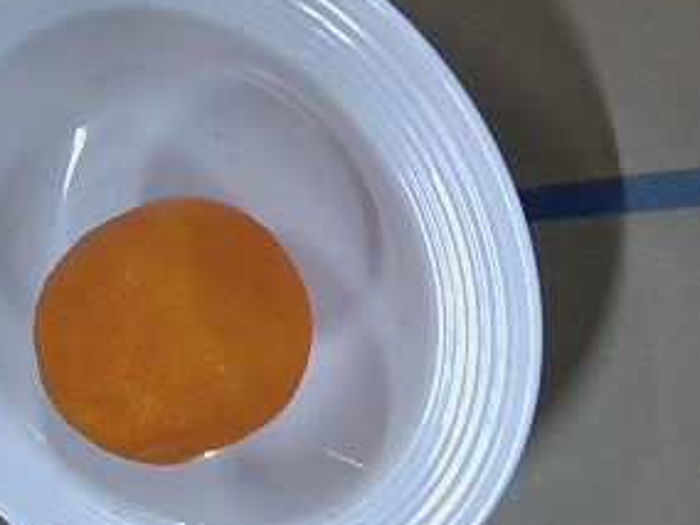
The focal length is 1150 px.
[request] Answer with the object that is smaller in real life, the orange near [173, 321] or the plate near [112, 52].
[reply] orange
[request] In the camera image, is the plate near [112, 52] up or down from the orange near [173, 321]?
[reply] up
